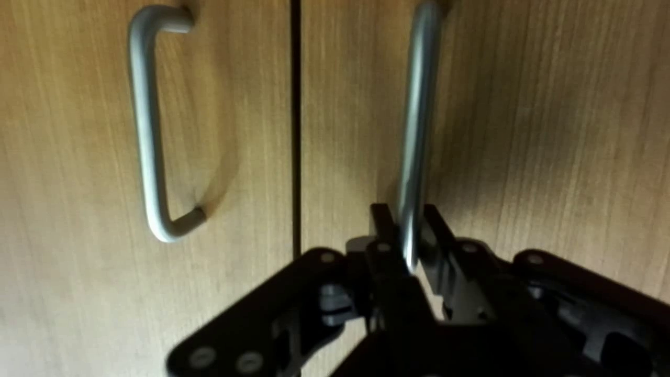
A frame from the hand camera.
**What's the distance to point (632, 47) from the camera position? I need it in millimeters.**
The camera is 143 mm from point (632, 47).

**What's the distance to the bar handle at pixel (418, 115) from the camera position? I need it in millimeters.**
The camera is 141 mm from the bar handle at pixel (418, 115).

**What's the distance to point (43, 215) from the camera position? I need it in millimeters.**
The camera is 221 mm from point (43, 215).

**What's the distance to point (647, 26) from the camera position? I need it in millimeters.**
The camera is 140 mm from point (647, 26).

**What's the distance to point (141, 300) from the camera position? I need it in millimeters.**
The camera is 225 mm from point (141, 300).

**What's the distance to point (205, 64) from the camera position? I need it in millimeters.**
The camera is 178 mm from point (205, 64).

